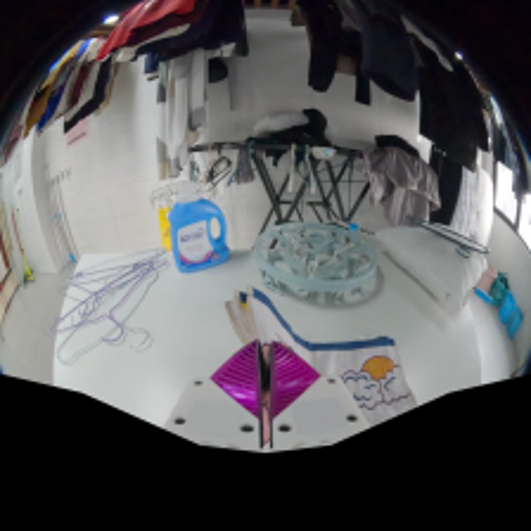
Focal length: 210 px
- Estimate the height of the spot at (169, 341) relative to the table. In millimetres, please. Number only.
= 0
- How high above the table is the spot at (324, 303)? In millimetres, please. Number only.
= 0
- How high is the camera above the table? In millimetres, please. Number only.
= 313
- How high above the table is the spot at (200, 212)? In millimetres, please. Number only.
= 156
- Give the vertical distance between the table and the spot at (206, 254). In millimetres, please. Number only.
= 42
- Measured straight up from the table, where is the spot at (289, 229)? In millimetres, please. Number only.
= 65
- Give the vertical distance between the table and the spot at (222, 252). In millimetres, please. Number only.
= 30
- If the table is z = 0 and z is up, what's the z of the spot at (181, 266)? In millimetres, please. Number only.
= 18
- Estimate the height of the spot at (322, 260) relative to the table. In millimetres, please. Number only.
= 32
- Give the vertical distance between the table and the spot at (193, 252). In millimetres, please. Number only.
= 56
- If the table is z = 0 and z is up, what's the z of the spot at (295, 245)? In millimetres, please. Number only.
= 50
